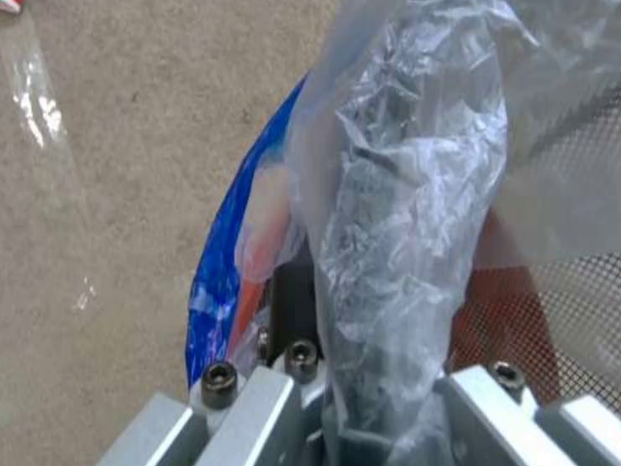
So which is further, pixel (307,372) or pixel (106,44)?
Pixel (106,44)
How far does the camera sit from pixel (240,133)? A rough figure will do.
22in
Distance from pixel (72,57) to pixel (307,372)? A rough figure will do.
21in
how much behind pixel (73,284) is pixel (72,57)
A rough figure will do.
3in
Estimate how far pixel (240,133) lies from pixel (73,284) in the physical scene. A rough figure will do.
10in
